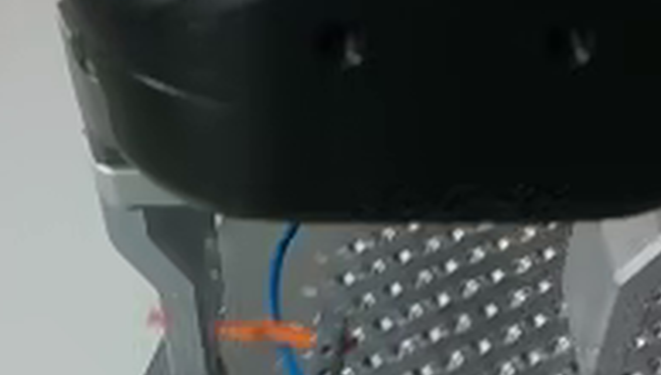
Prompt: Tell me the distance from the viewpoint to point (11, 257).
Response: The camera is 44.1cm from point (11, 257).

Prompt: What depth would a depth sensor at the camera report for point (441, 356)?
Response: Approximately 40.1cm.

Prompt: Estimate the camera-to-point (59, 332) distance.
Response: Approximately 40.9cm.

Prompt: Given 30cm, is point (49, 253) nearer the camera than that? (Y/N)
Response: N

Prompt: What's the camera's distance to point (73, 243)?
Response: It's about 44.9cm away.

